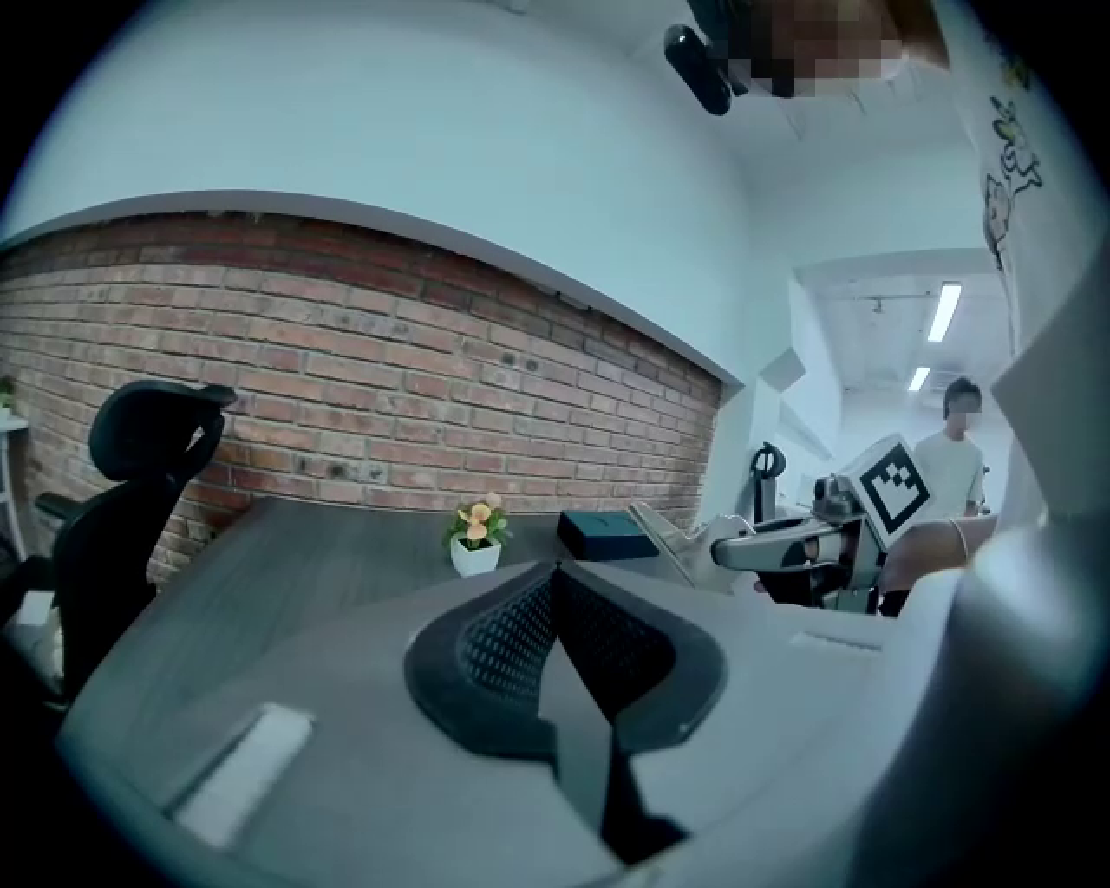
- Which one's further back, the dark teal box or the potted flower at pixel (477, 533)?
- The dark teal box.
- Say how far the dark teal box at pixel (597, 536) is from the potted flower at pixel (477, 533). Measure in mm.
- Around 278 millimeters.
